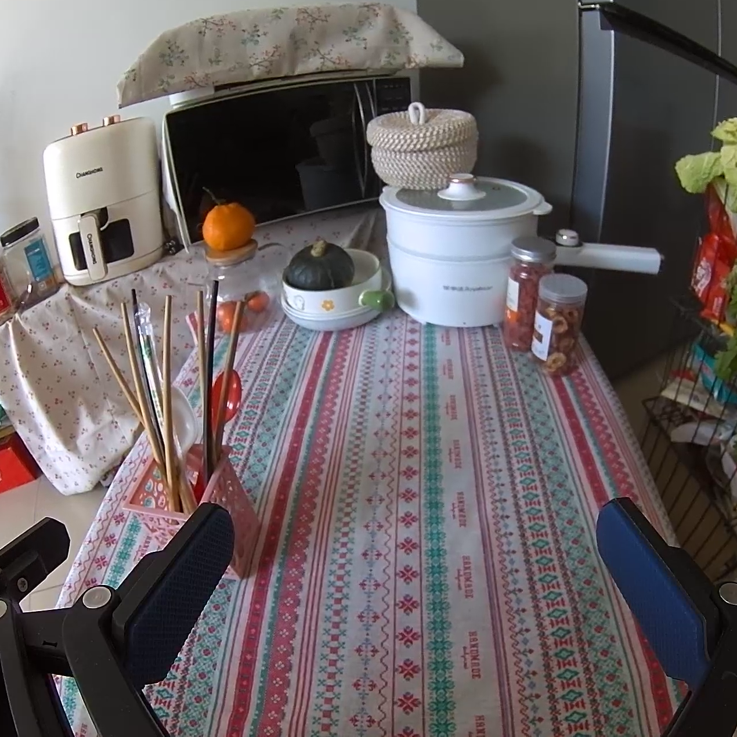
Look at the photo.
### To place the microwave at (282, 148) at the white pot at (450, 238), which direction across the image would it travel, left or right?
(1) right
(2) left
(1)

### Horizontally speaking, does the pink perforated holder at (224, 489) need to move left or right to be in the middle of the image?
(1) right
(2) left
(1)

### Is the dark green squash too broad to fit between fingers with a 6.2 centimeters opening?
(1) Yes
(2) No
(1)

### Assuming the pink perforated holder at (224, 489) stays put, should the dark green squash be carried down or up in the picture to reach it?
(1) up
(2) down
(2)

